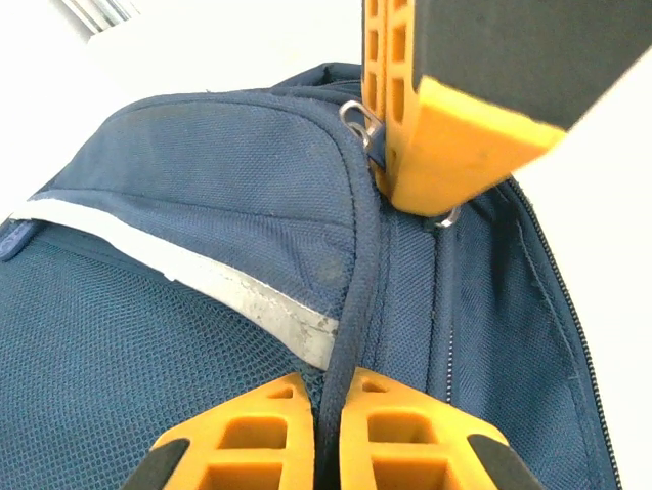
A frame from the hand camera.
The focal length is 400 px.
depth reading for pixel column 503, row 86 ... 7.9 centimetres
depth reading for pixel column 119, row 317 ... 14.5 centimetres
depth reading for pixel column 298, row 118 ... 10.6 centimetres
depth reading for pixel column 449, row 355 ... 11.7 centimetres
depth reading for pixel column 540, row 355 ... 13.6 centimetres
